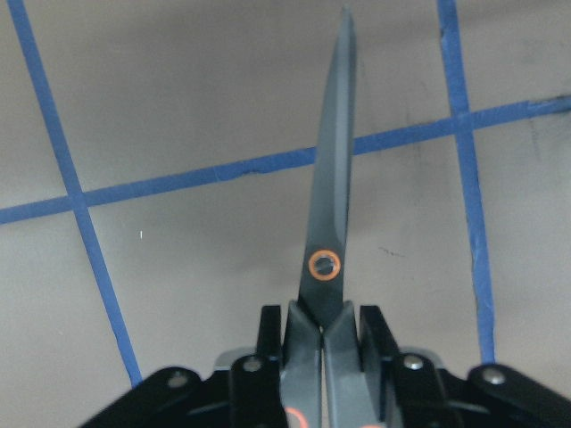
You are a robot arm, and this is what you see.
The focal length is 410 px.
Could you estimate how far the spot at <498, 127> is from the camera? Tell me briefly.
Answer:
Close to 24.3 centimetres.
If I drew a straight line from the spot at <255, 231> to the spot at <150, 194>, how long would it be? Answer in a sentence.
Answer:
The distance is about 7.2 centimetres.
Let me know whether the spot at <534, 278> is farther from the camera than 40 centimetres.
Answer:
No.
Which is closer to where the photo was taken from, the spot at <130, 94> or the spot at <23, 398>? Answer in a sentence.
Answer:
The spot at <130, 94> is nearer.
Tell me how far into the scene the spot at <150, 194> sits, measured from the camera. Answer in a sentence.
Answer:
I'd estimate 26.6 centimetres.
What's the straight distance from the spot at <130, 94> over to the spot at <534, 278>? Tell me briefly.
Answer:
Estimated: 27.7 centimetres.
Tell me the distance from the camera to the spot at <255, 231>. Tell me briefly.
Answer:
Close to 26.6 centimetres.
